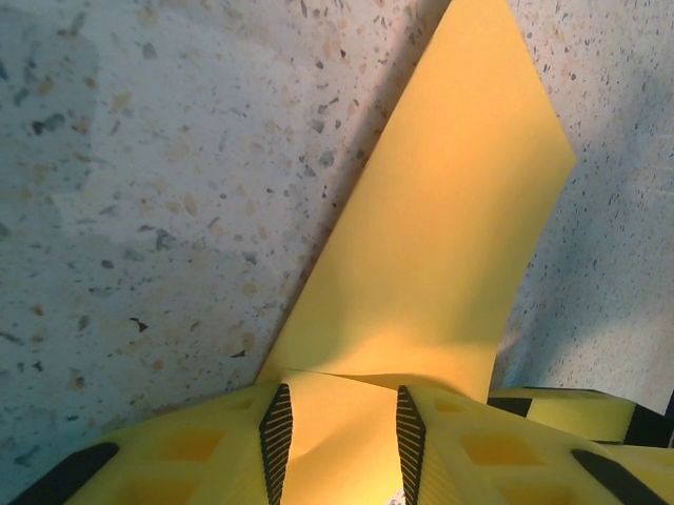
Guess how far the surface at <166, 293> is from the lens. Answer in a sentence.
The estimated depth of the surface at <166, 293> from the camera is 71 mm.
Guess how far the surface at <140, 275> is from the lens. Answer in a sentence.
The estimated depth of the surface at <140, 275> from the camera is 68 mm.
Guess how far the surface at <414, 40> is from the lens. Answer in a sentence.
The estimated depth of the surface at <414, 40> from the camera is 93 mm.
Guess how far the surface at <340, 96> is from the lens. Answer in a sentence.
The estimated depth of the surface at <340, 96> from the camera is 84 mm.
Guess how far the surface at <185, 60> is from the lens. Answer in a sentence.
The estimated depth of the surface at <185, 60> from the camera is 64 mm.
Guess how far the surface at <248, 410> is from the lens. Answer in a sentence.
The estimated depth of the surface at <248, 410> from the camera is 75 mm.
